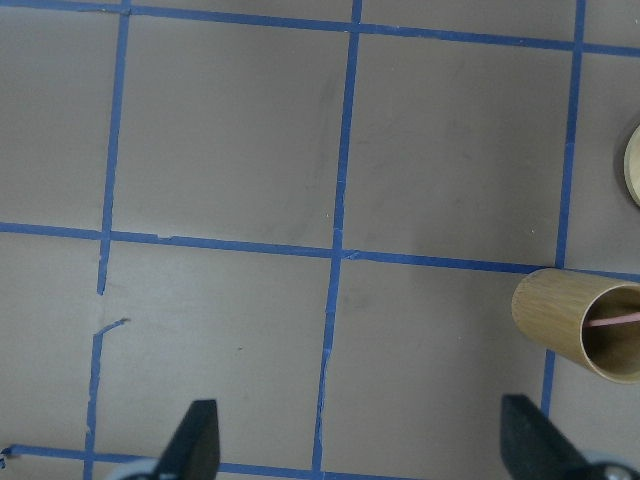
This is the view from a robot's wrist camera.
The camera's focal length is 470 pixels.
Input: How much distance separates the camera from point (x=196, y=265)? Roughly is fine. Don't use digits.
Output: Fifty centimetres
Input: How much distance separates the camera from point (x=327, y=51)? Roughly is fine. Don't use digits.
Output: Forty-nine centimetres
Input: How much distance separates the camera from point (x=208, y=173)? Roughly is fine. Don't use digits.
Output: Forty-nine centimetres
